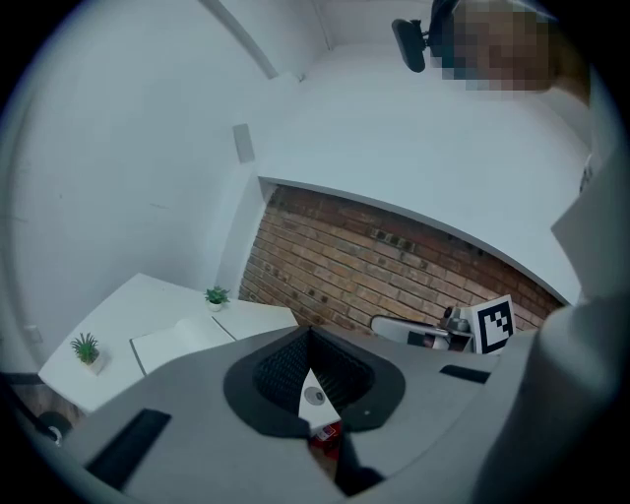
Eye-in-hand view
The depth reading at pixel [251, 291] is 94 centimetres.
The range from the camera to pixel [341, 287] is 74 centimetres.
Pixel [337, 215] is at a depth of 78 centimetres.
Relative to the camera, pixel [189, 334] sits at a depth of 35 centimetres.
